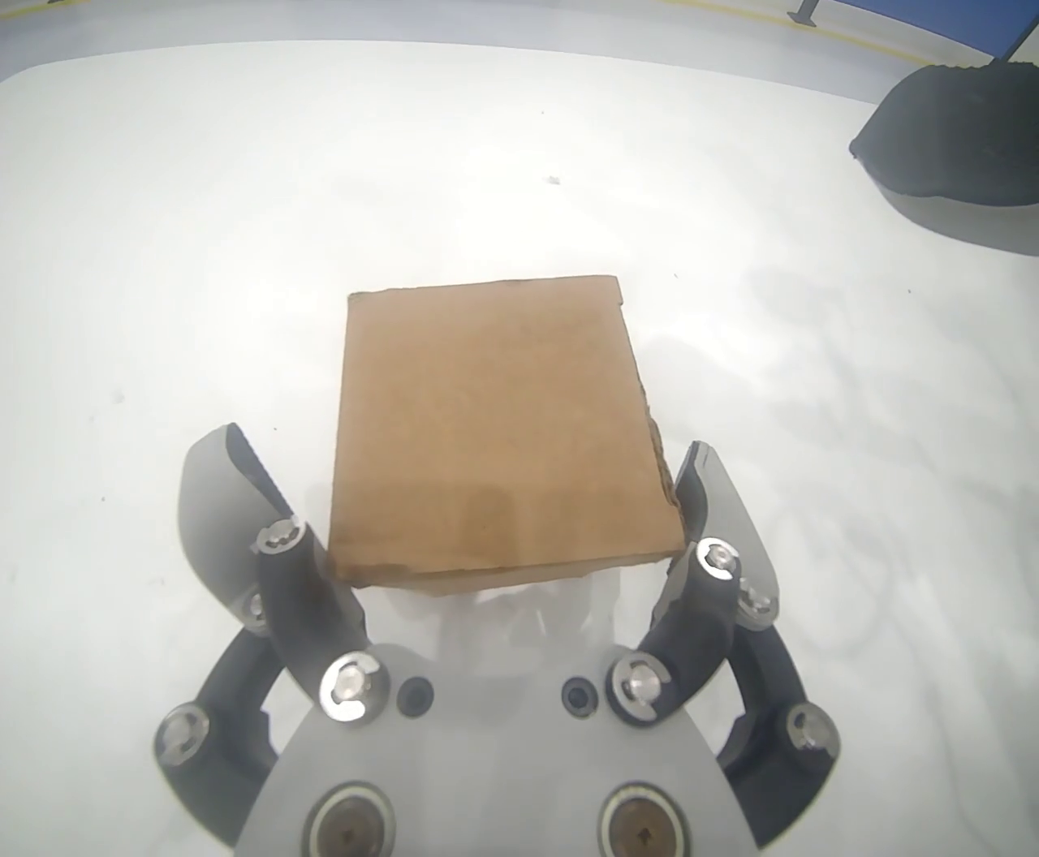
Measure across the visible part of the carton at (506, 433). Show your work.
Real size ≈ 8.0 cm
Edge pixels: (336, 447), (654, 422)
Size in the image = sqrt((654 - 336)^2 + (447 - 422)^2) = 319 px
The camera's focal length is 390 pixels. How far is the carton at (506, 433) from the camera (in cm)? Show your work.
Depth = focal length * real size / size in the image = 390 * 8.0 / 319 = 9.8 cm
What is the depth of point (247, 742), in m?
0.06
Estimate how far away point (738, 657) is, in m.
0.08
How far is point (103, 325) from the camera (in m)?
0.20
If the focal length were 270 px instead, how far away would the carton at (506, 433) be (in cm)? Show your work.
Depth = focal length * real size / size in the image = 270 * 8.0 / 319 = 6.8 cm
